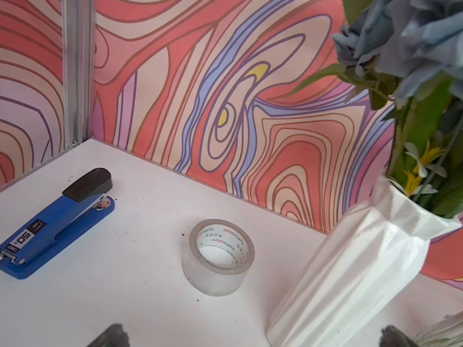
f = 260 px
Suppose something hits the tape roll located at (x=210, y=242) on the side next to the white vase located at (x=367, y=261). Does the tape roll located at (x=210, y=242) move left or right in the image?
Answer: Left
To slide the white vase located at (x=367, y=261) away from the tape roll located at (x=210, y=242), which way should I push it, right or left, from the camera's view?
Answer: Right
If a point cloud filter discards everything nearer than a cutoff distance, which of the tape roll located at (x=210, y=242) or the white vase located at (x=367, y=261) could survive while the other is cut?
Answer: The tape roll
